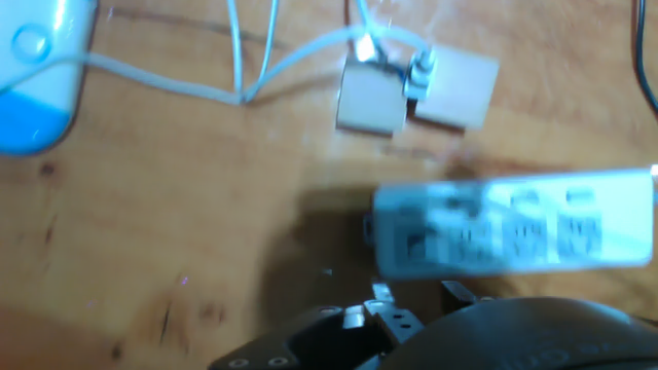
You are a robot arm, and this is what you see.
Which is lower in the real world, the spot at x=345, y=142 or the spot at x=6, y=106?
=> The spot at x=345, y=142
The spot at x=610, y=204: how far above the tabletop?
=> 3.3 centimeters
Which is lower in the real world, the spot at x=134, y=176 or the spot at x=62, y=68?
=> The spot at x=134, y=176
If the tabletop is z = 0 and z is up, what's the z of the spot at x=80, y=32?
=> 1.9 centimeters
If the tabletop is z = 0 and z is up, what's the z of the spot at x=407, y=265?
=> 2.9 centimeters
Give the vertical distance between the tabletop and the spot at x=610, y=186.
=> 3.3 centimeters
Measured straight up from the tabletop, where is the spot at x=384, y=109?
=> 5.0 centimeters
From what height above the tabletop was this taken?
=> 39.3 centimeters
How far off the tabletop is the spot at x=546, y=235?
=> 3.2 centimeters
